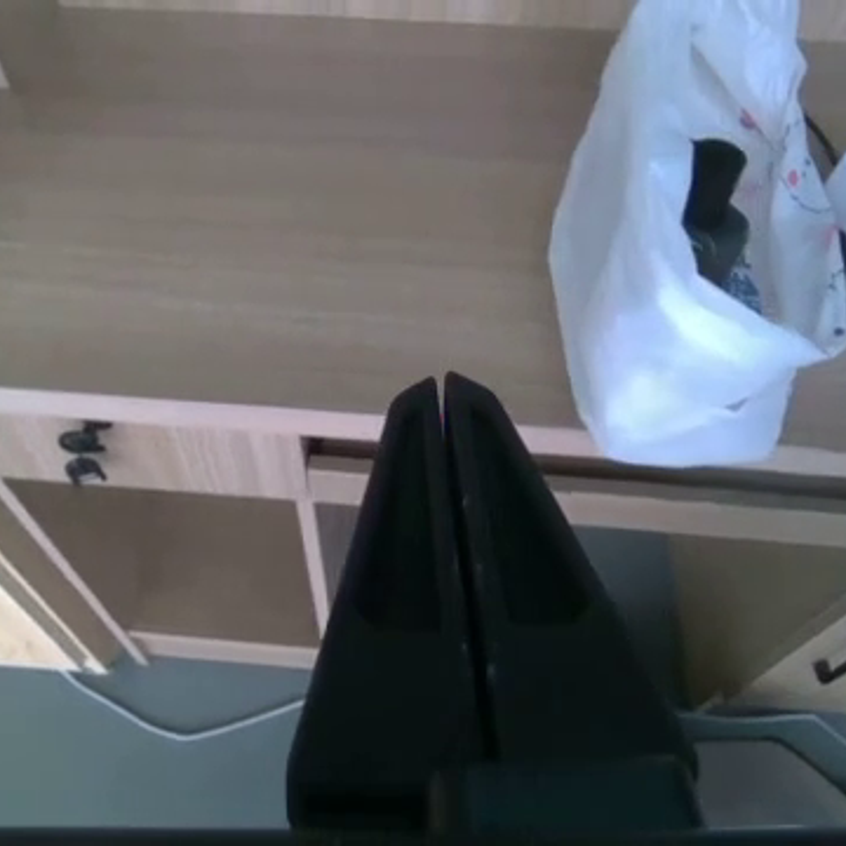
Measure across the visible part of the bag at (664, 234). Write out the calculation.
Real size: about 20.4 cm
Endpoints: (550, 250), (830, 213)
Size in pixels = sqrt((830 - 550)^2 + (250 - 213)^2) = 282 px
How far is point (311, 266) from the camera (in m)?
0.562
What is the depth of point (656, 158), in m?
0.412
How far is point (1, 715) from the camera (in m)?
1.107
